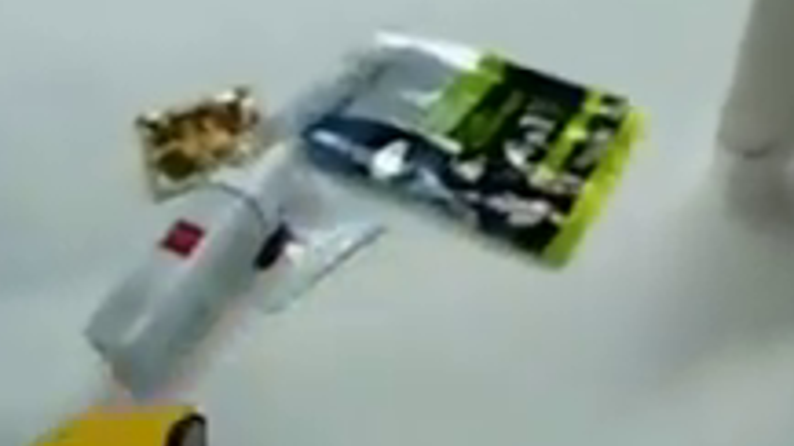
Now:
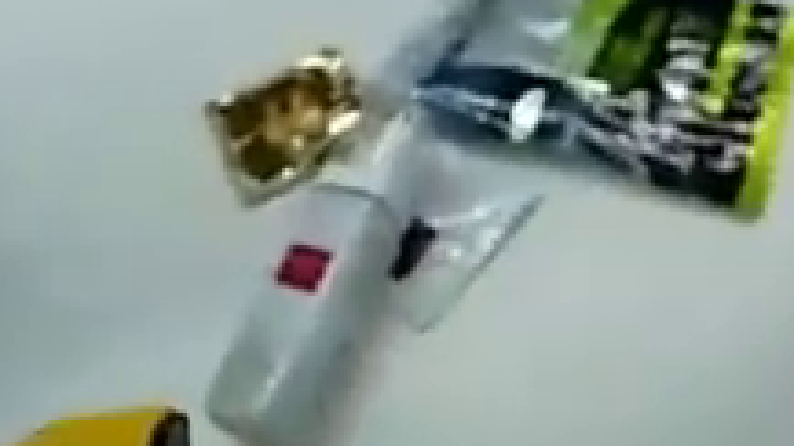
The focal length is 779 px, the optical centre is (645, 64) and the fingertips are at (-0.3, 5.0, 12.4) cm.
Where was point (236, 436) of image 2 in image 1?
[104, 356]
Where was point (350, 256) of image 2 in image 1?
[219, 241]
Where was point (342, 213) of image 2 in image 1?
[219, 206]
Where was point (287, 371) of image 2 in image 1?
[152, 318]
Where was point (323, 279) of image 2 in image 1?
[194, 252]
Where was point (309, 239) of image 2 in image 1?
[189, 219]
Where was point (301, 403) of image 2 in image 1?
[161, 345]
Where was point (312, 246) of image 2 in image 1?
[190, 224]
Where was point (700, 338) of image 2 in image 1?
[491, 351]
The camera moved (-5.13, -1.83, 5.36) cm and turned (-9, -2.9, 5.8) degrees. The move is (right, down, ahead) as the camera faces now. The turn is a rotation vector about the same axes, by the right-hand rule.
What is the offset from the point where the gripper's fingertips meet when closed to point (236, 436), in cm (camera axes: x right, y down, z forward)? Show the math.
Same point in image 1: (104, 356)
Lens distortion: too large to triangulate
Depth by eye ≈ 17.3 cm
Right of the camera ≈ -11.2 cm
Down from the camera ≈ 10.1 cm
Offset = (right, down, depth) − fingertips = (-11.2, 10.1, 17.3) − (-0.3, 5.0, 12.4) = (-10.9, 5.1, 4.9) cm
If I closed now, would that point be between the fingertips? no
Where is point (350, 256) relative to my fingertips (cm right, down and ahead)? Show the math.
Same point in image 1: (219, 241)
Lens distortion: too large to triangulate
Depth by eye ≈ 21.1 cm
Right of the camera ≈ -8.6 cm
Down from the camera ≈ 5.6 cm
Offset = (right, down, depth) − fingertips = (-8.6, 5.6, 21.1) − (-0.3, 5.0, 12.4) = (-8.3, 0.6, 8.7) cm
If I closed now, would that point be between the fingertips? no
